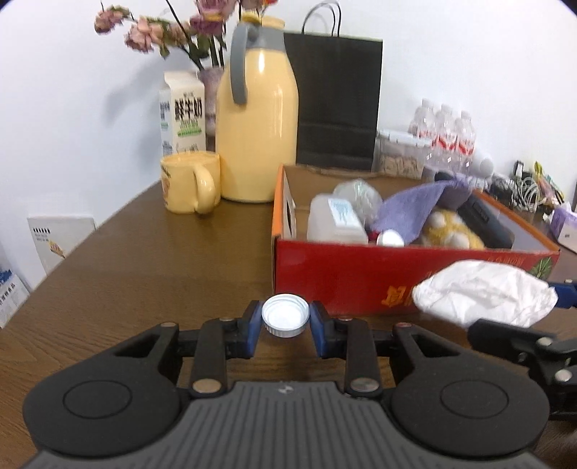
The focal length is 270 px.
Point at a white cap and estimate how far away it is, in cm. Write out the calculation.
Position in the image: (286, 319)
Opposite edges: (285, 293), (285, 338)
Size in the image = 338 - 293 = 45 px
Real size ~ 2.5 cm
Distance = focal length * real size / size in the image = 270 * 2.5 / 45 = 15.0 cm
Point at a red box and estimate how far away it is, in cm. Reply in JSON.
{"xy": [346, 285], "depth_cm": 19.4}
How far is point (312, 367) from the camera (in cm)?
17.0
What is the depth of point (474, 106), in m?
0.56
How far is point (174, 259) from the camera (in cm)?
27.7
